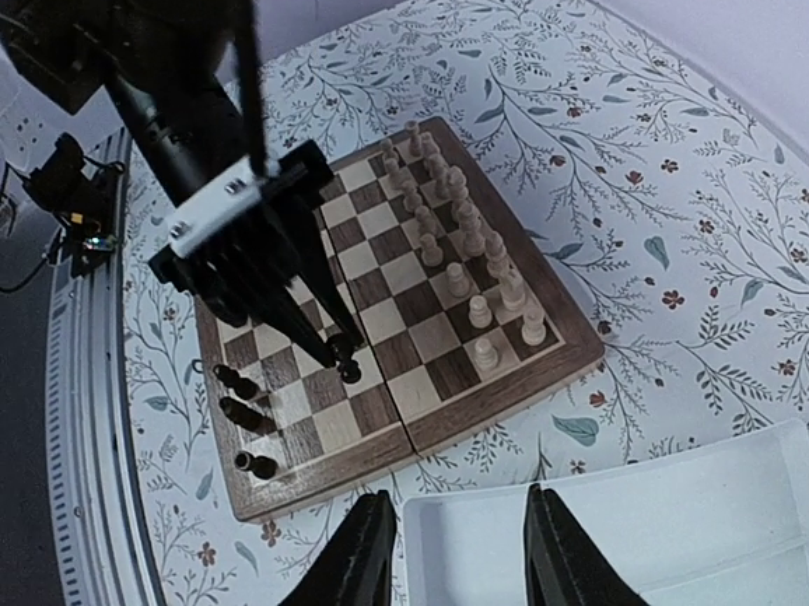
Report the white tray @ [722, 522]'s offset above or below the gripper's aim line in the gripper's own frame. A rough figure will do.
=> The up/down offset of the white tray @ [722, 522] from the tool axis, in gripper coordinates, is 17 centimeters down.
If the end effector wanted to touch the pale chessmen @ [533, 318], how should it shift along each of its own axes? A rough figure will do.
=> The TCP reaches the pale chessmen @ [533, 318] after a tool-frame translation of 5 centimeters to the right, 7 centimeters down and 19 centimeters forward.
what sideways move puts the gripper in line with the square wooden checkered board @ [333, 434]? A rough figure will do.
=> For the square wooden checkered board @ [333, 434]: 8 centimeters to the left.
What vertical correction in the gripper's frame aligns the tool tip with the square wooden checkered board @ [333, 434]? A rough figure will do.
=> The up/down move of the end effector in its own frame that lines it up with the square wooden checkered board @ [333, 434] is 15 centimeters down.
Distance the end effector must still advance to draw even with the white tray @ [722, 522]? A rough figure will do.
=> Around 9 centimeters forward.
